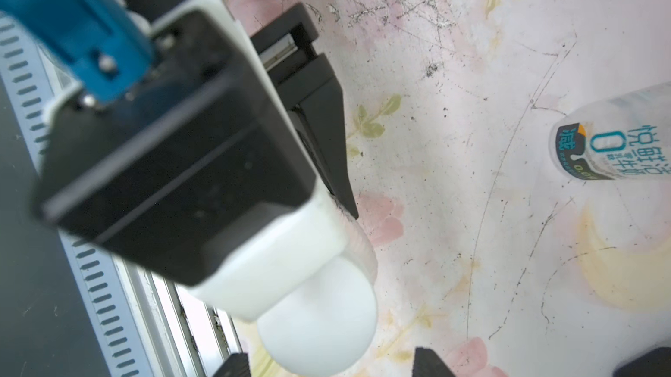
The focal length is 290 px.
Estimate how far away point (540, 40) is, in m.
0.298
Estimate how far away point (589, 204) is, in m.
0.310
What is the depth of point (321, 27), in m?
0.288
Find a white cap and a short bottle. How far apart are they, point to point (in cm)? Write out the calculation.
White cap: pixel (321, 321), depth ~ 8.5 cm
Short bottle: pixel (644, 137), depth ~ 21.2 cm
Difference in the image plane ~ 24.6 cm
Depth difference = 21.2 - 8.5 = 12.7 cm
Total distance = sqrt(difference in the image plane**2 + depth difference**2) = sqrt(24.6**2 + 12.7**2) = 27.7 cm
